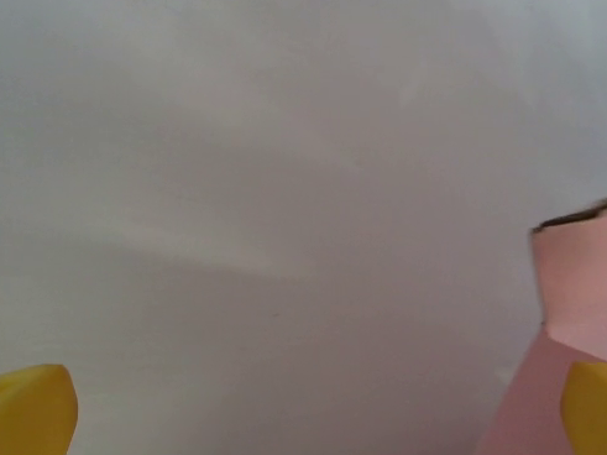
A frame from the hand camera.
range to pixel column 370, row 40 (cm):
20.9
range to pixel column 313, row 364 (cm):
17.5
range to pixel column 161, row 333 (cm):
14.1
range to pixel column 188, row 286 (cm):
14.7
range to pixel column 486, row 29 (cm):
27.5
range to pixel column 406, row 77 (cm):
22.3
